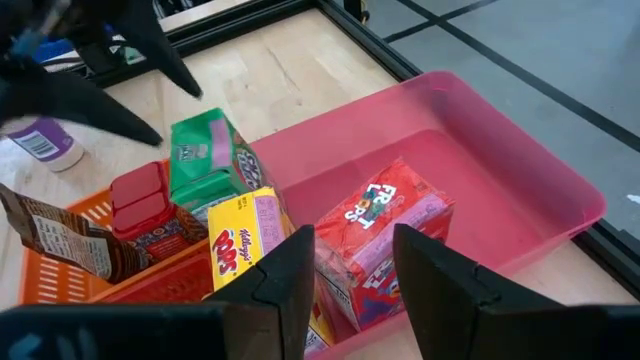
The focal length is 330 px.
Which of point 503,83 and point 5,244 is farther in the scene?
point 503,83

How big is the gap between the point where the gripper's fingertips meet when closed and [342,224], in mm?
52

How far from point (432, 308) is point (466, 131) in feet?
0.903

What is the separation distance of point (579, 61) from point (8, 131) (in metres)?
2.022

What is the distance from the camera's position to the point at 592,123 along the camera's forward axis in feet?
4.212

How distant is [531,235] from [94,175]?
477 millimetres

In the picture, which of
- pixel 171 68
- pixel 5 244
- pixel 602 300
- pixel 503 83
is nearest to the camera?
pixel 171 68

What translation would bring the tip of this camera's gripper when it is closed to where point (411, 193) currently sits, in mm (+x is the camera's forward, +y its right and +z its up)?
(55, 35, 13)

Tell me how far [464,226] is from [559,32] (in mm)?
1976

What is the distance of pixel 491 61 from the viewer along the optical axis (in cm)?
162.1

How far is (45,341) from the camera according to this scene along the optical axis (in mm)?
36

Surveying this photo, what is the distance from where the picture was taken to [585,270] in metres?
0.240

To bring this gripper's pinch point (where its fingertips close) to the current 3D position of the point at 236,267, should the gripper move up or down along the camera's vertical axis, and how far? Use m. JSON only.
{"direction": "down", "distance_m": 0.021}

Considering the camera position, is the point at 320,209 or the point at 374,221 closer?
the point at 374,221

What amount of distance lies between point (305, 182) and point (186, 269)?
0.142 meters

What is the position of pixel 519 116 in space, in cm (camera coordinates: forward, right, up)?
(136.6, 83.7, 28.0)

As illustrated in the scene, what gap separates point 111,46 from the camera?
20.00 inches

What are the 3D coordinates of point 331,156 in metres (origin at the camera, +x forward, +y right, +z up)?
(0.332, 0.009, 0.027)

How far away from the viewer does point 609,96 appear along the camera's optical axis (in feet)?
4.456

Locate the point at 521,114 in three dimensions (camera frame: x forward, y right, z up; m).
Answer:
(1.372, 0.849, 0.290)

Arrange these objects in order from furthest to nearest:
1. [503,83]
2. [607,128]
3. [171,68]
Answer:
[503,83], [607,128], [171,68]

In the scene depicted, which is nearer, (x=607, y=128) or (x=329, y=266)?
(x=329, y=266)

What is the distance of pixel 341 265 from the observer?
0.489 feet

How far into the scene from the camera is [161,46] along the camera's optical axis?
179 mm

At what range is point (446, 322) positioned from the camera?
70 millimetres

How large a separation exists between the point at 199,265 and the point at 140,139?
10.0 cm

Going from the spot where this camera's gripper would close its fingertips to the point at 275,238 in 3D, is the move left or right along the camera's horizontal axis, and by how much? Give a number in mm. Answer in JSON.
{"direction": "left", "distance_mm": 34}
